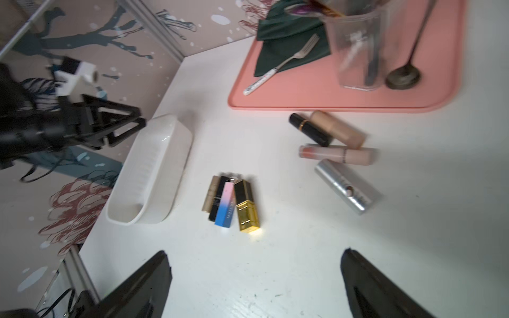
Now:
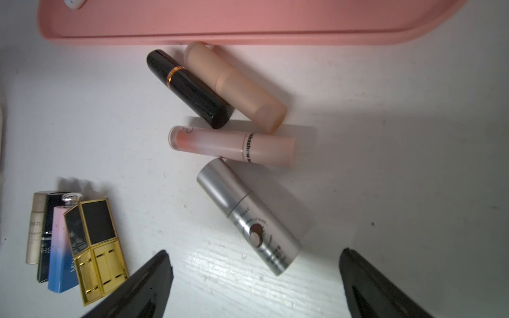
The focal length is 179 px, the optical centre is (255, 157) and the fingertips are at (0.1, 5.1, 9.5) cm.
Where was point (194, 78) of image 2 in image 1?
[314, 125]
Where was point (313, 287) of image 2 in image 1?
[382, 225]
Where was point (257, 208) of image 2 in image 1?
[348, 181]
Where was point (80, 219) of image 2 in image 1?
[242, 187]
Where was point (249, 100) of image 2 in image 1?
[344, 134]
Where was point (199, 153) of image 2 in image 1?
[314, 158]
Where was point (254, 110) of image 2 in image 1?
[347, 138]
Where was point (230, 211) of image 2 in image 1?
[332, 182]
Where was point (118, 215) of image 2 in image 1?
[256, 191]
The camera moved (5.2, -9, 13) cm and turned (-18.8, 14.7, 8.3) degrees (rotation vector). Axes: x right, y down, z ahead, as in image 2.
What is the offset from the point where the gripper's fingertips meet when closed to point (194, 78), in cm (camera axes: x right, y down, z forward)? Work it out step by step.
Match in image 1: (314, 125)
Lens distortion: small
Corrected for the turn = (314, 125) rotated by (18.8, -14.7, -8.3) degrees = (260, 56)
Parallax in x = 260 - 194 = 66 px
Pixels from centre = 260 - 255 = 5 px
Depth = (focal length · move right - pixels from centre · move ahead) / parallax = (179 · 5.2 - 5 · 13) / 66 = (930.8 - 65) / 66 = 865.8 / 66 = 13.1 cm
Right of the camera ≈ -4.5 cm
Down from the camera ≈ -5.4 cm
From the fingertips = (right, down, depth) - fingertips = (-4.5, -5.4, 13.1) - (0.1, 5.1, 9.5) = (-4.6, -10.5, 3.6) cm
If I closed now, would that point be between the fingertips? no
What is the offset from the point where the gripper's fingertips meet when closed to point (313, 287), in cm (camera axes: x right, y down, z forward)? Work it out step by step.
Match in image 1: (382, 225)
Lens distortion: small
Corrected for the turn = (382, 225) rotated by (18.8, -14.7, -8.3) degrees = (321, 146)
Parallax in y = 146 - 287 = -141 px
Pixels from centre = 146 - 157 = -11 px
Depth = (focal length · move down - pixels from centre · move ahead) / parallax = (179 · (-9) - (-11) · 13) / (-141) = (-1611 - (-143)) / (-141) = -1468 / (-141) = 10.4 cm
Right of the camera ≈ 3.4 cm
Down from the camera ≈ 7.1 cm
From the fingertips = (right, down, depth) - fingertips = (3.4, 7.1, 10.4) - (0.1, 5.1, 9.5) = (3.3, 2.0, 0.9) cm
If I closed now, would that point be between the fingertips? no
